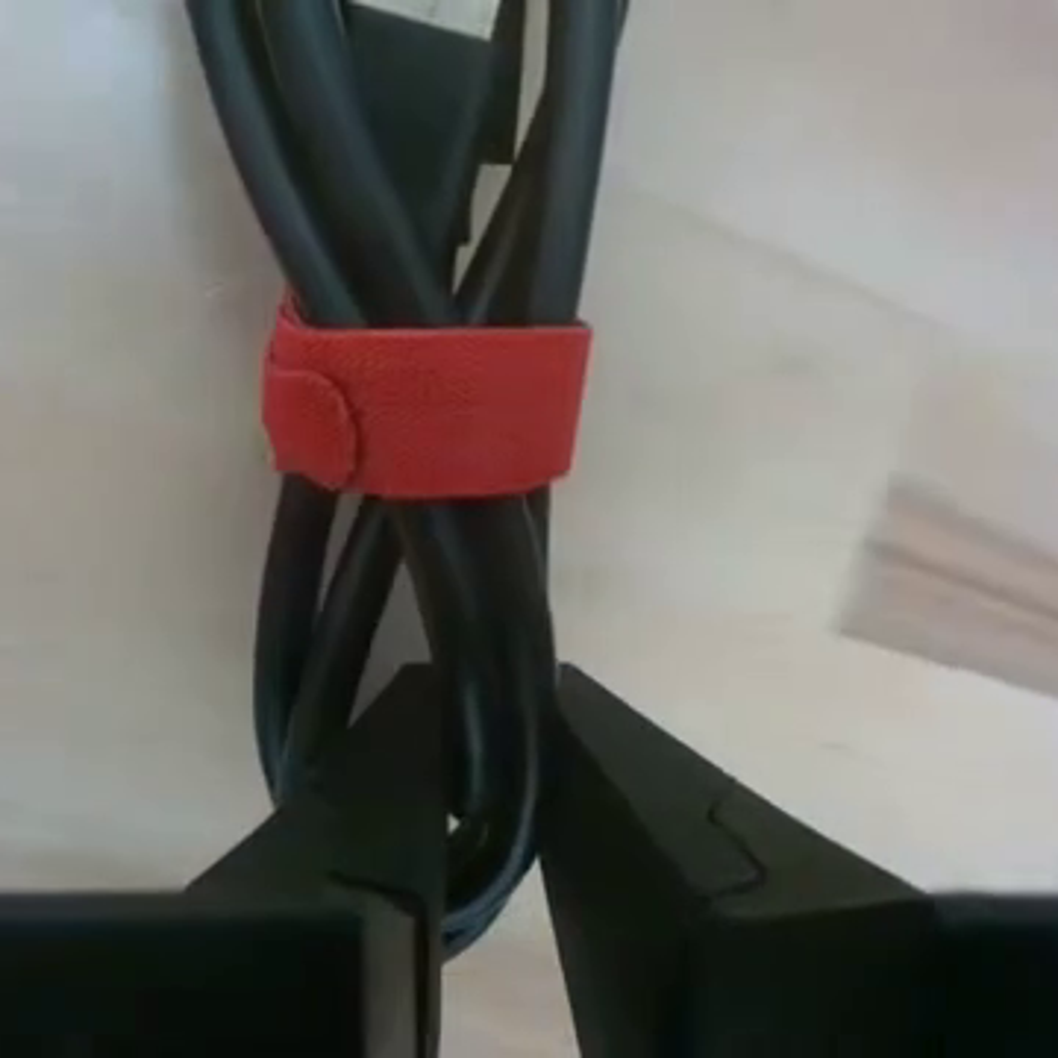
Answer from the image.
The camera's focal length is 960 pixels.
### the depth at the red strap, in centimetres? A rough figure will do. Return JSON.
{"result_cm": 8}

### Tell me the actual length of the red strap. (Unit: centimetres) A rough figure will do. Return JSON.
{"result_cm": 3}

